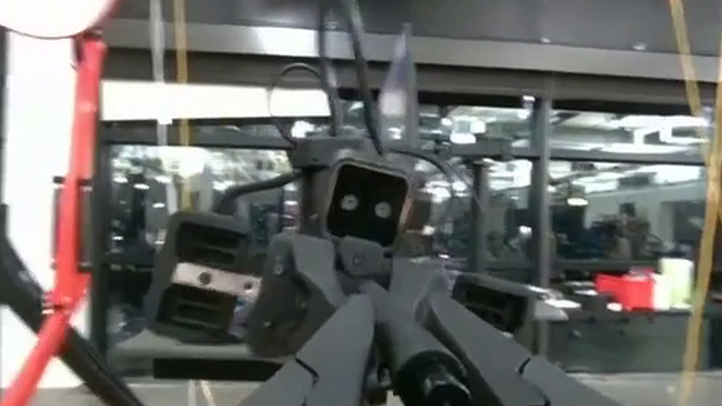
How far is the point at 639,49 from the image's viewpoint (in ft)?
10.68

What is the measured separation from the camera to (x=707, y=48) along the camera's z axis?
3.31 m

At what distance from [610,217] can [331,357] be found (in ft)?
12.34

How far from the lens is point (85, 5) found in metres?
0.37

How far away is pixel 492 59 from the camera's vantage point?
3151mm

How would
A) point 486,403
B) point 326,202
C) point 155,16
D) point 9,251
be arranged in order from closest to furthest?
point 486,403, point 326,202, point 9,251, point 155,16

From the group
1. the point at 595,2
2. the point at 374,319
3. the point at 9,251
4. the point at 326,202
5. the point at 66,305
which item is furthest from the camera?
the point at 595,2

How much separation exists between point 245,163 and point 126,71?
34.23 inches

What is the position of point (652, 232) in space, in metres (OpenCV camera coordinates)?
(2.017, 0.210, 3.427)

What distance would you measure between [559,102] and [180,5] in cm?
246.5

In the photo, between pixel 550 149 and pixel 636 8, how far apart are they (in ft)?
3.38

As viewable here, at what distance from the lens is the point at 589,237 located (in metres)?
3.40

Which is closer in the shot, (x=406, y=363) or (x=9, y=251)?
(x=406, y=363)

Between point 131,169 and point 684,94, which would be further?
point 684,94

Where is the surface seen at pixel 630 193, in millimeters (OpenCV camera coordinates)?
(1857, -66, 3424)

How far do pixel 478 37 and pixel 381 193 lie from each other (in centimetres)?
313.0

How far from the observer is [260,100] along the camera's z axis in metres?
3.04

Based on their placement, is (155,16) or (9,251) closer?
(9,251)

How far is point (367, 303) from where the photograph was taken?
99 millimetres

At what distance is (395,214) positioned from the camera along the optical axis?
0.887ft

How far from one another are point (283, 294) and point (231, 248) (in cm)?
3.5

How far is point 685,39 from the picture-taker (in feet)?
10.82

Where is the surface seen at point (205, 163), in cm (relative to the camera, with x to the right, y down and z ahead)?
(-96.9, -24.1, 309.3)
